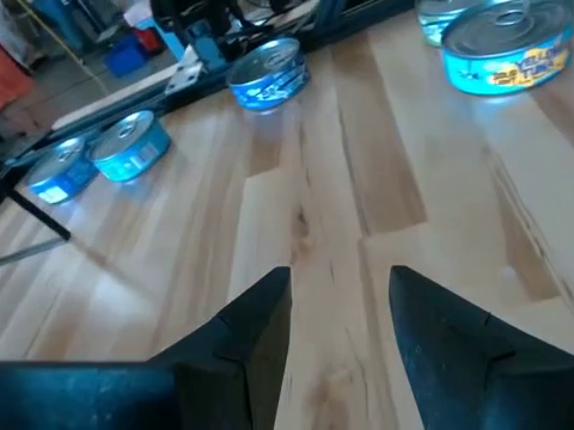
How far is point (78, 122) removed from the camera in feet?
1.986

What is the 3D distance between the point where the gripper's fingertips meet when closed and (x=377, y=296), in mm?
100

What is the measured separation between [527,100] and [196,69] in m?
0.398

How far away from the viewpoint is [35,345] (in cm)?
30.5

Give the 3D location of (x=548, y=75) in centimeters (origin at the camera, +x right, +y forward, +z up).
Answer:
(17.4, 24.6, 9.3)

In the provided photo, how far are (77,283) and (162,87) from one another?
311 millimetres

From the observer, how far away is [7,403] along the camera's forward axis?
3.7 centimetres

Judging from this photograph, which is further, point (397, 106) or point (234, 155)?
point (234, 155)

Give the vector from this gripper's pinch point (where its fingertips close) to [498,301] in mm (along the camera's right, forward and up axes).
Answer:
(80, 62, -20)

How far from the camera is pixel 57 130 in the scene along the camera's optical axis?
625 millimetres

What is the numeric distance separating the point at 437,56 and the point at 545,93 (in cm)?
11.2

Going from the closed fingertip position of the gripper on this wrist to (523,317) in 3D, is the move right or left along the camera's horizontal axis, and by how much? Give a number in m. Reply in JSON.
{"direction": "right", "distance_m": 0.087}

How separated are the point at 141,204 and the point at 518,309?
1.083ft

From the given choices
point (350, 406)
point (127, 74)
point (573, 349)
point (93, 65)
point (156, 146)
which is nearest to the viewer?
point (573, 349)

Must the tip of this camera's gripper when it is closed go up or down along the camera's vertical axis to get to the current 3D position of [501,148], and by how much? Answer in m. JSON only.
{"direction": "up", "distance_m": 0.061}

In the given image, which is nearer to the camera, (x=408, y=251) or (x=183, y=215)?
(x=408, y=251)

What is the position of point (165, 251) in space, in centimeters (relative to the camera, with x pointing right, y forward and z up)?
(-9.6, 31.3, -2.9)

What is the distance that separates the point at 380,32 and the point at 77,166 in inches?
14.81

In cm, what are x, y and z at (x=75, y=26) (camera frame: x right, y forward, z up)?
(-256.4, 485.2, 229.4)

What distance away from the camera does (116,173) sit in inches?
16.76

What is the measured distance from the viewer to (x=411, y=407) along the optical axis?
158 millimetres

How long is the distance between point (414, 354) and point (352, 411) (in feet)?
0.327

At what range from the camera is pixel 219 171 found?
0.360 m

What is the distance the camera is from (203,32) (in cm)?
45.3

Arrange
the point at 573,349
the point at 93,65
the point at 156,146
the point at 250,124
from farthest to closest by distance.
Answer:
1. the point at 93,65
2. the point at 156,146
3. the point at 250,124
4. the point at 573,349

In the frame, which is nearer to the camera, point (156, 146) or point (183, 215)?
point (183, 215)

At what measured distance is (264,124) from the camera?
0.385 m
